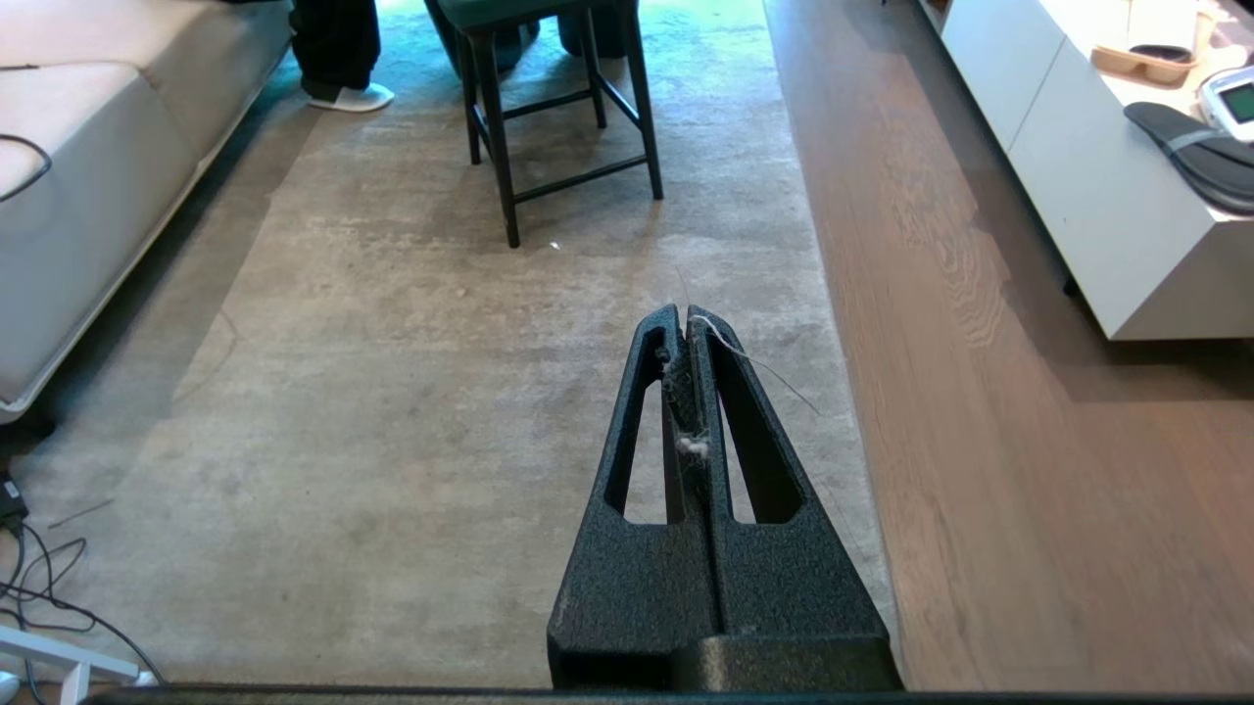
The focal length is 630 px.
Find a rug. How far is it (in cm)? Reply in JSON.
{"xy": [333, 390], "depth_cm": 133.5}
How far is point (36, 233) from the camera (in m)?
1.190
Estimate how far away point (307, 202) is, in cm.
170.7
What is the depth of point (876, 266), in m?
1.489
